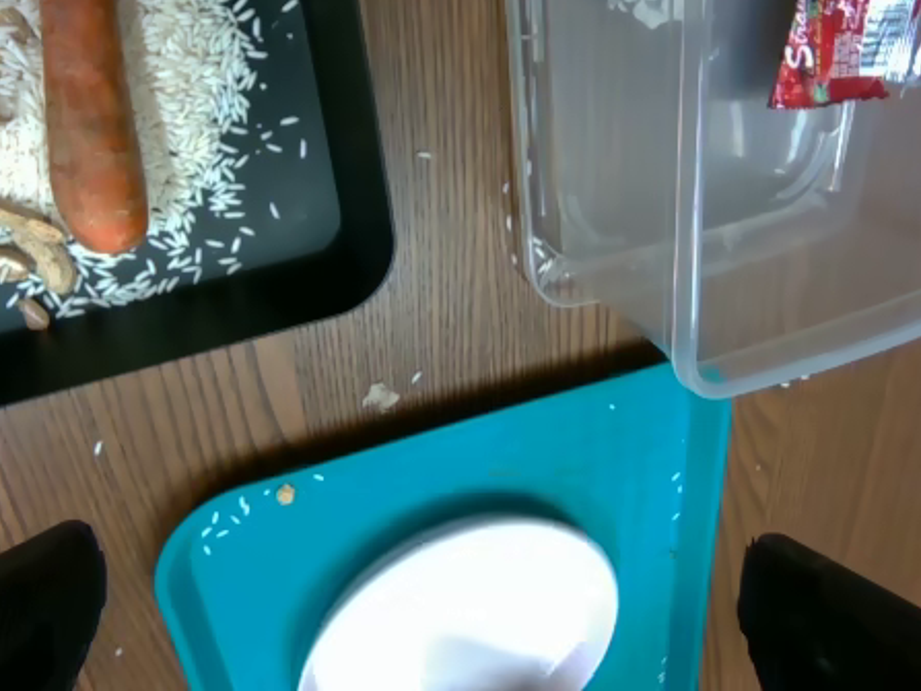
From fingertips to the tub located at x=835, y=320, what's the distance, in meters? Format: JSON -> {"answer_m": 0.221}
